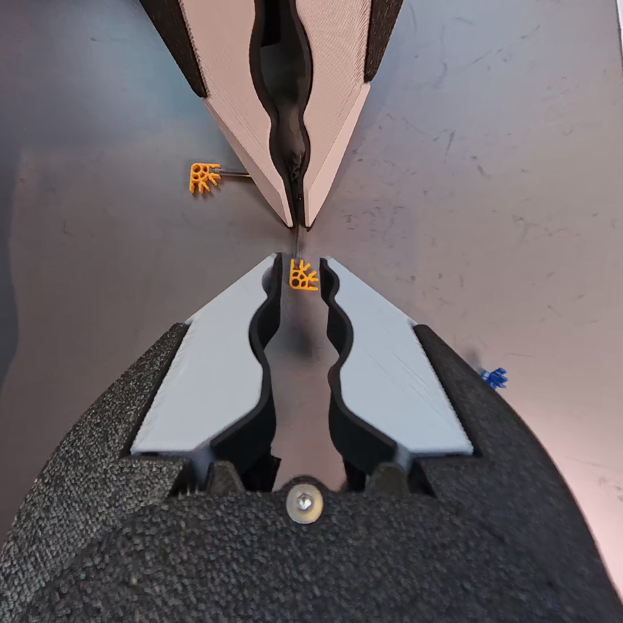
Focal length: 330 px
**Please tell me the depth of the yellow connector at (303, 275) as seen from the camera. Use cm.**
16.2 centimetres.

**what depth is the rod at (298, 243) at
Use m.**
0.163 metres.

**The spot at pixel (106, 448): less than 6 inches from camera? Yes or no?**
Yes.

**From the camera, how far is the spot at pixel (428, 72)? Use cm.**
16.6 centimetres.

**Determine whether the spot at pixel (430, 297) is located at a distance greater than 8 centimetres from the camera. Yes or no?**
Yes.

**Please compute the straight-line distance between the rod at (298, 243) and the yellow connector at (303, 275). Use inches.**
0.7 inches.

